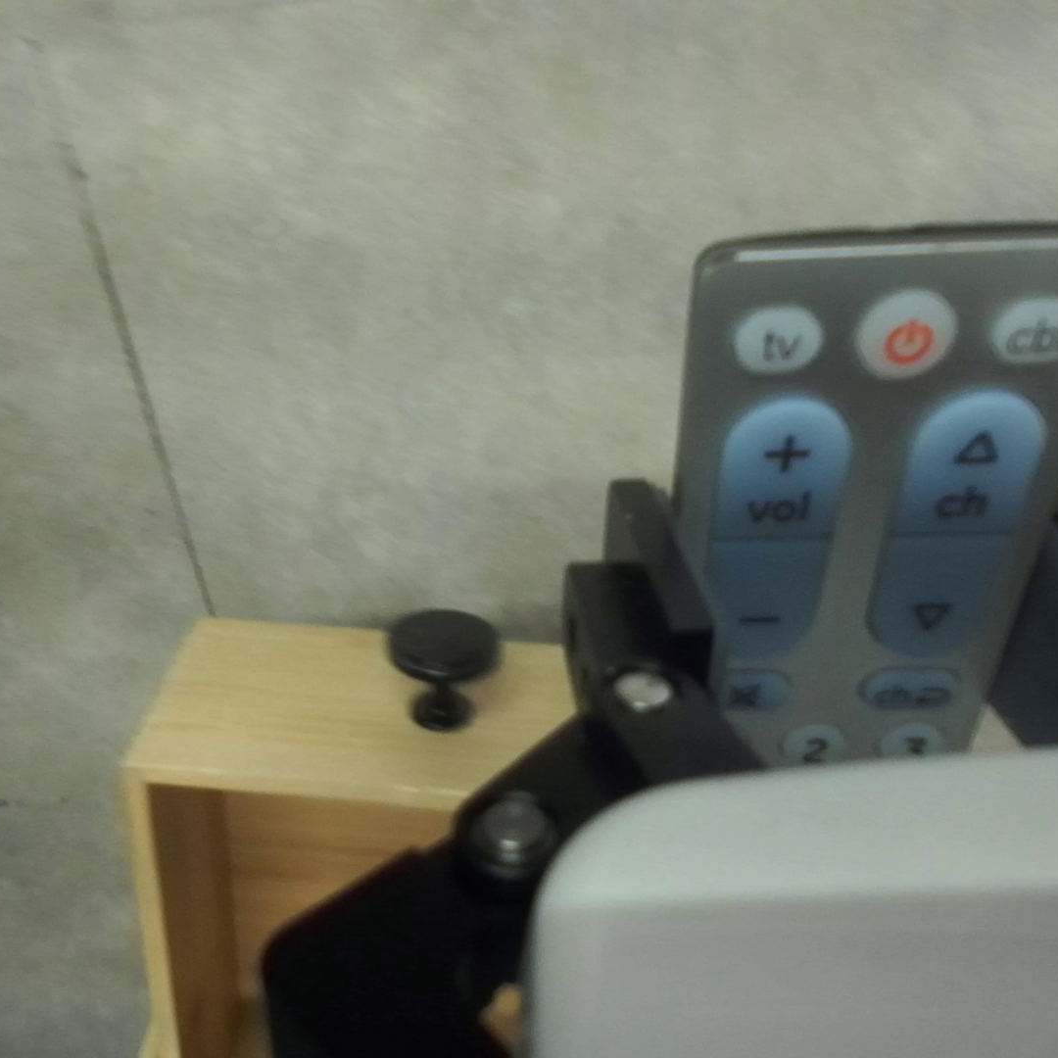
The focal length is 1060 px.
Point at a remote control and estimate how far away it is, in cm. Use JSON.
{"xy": [893, 347], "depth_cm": 12.2}
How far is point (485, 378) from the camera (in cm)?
36.6
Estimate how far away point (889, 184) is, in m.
0.321
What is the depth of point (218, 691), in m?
0.298
